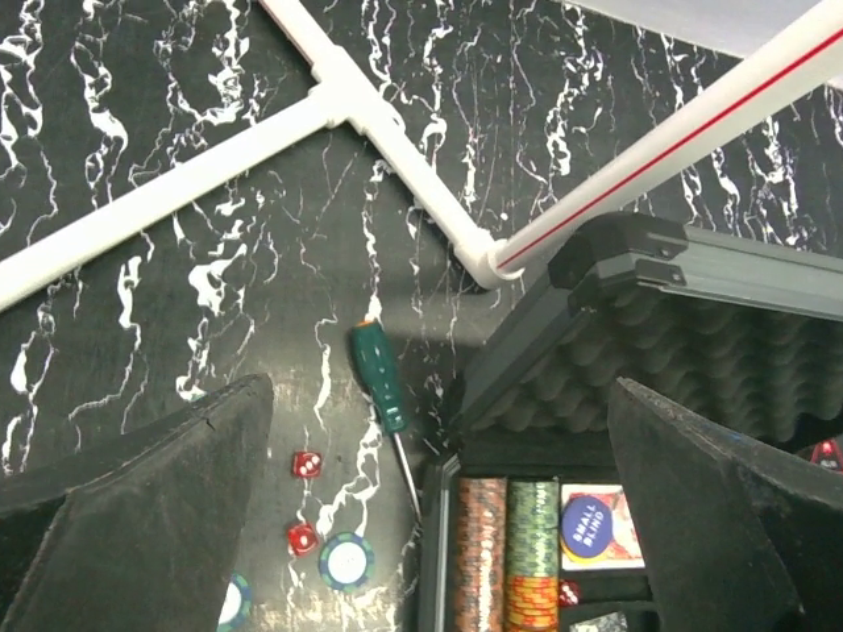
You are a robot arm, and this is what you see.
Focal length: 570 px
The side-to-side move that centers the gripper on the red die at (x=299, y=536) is 10.1 centimetres left.
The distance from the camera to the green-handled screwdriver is 42.9 centimetres.
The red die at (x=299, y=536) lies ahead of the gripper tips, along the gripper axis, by 5.7 centimetres.
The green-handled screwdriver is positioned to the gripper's left.
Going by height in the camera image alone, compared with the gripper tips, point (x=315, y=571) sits lower.
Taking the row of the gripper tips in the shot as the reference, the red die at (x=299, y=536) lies below it.
